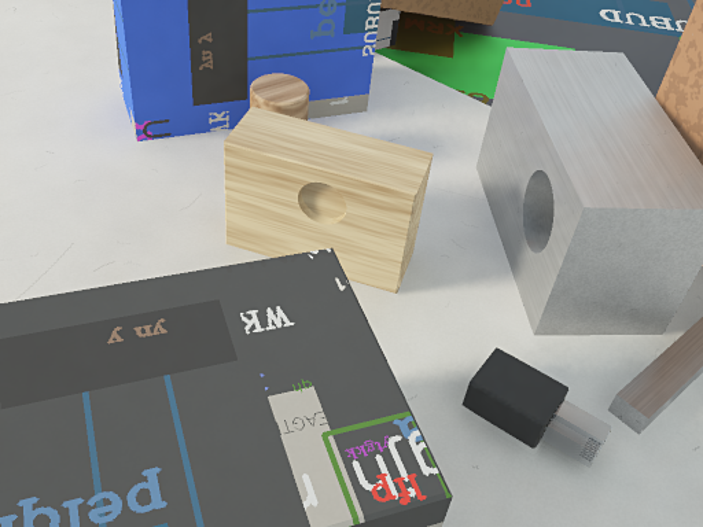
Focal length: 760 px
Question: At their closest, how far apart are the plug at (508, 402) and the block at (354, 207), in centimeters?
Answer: 4

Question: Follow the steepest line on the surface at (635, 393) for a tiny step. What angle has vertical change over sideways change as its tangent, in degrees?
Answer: 0

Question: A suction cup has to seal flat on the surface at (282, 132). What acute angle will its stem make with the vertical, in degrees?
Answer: 0

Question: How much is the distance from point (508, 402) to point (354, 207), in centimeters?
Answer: 7

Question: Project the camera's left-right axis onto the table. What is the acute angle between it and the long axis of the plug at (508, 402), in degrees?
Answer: 36

